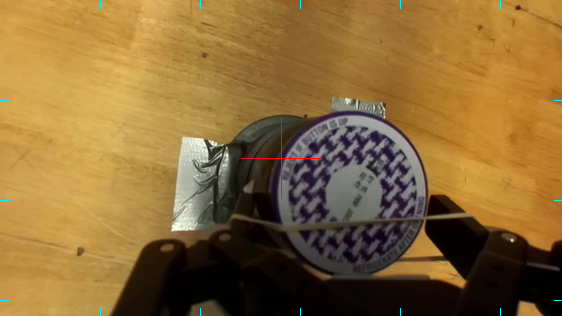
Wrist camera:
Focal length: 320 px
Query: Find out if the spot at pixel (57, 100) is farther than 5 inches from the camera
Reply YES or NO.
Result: YES
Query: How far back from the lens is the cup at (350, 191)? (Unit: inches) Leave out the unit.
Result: 4.8
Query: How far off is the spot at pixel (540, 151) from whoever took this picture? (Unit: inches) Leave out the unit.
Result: 12.0
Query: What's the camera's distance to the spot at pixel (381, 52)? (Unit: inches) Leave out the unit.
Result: 10.9
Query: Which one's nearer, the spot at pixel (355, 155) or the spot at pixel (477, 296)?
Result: spot at pixel (477, 296)
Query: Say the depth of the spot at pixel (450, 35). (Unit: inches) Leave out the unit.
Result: 11.4
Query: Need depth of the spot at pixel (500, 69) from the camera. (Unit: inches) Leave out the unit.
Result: 11.8
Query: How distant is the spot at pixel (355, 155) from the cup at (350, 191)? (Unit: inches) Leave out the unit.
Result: 0.6
